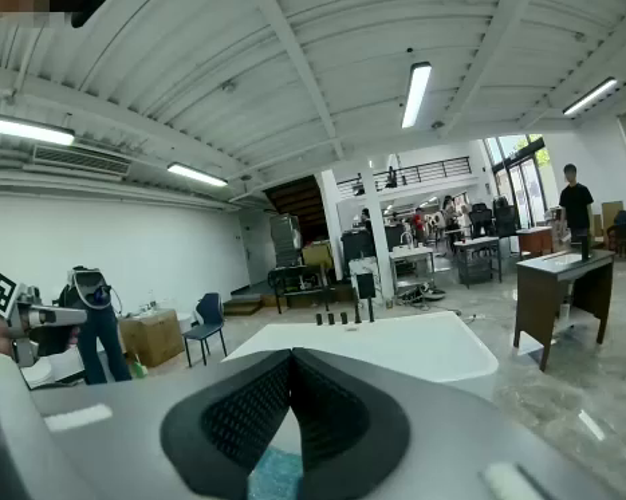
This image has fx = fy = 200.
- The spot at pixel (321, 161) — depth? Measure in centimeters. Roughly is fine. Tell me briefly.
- About 441 centimeters.
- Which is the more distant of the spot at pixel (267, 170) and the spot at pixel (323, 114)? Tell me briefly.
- Probably the spot at pixel (267, 170).
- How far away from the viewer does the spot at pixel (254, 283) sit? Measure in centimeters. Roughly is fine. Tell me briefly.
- It's roughly 637 centimeters from the lens.
